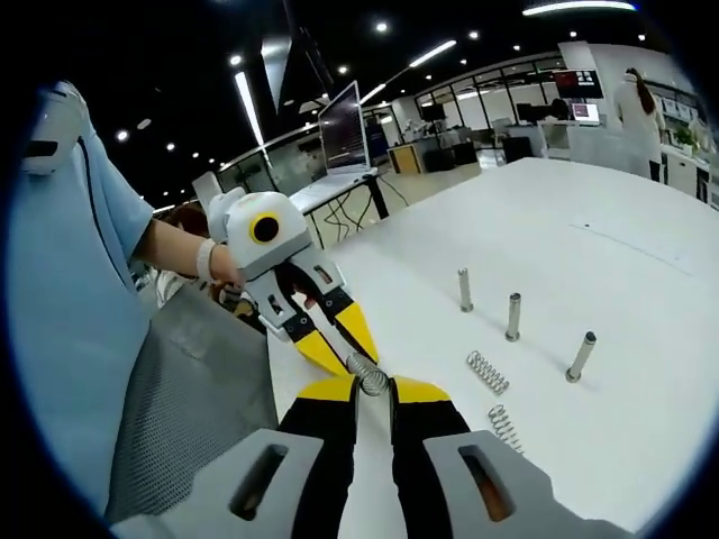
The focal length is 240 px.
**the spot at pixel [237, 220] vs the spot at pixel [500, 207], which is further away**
The spot at pixel [500, 207].

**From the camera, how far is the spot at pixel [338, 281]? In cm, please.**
19.6 cm.

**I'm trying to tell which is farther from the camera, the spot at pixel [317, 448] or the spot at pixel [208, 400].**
The spot at pixel [208, 400].

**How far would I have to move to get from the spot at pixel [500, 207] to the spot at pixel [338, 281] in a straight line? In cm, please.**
47.6 cm.

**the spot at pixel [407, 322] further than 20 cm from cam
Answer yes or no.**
Yes.

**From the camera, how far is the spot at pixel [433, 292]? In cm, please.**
33.1 cm.

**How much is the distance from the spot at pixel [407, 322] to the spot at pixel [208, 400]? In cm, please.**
26.8 cm.

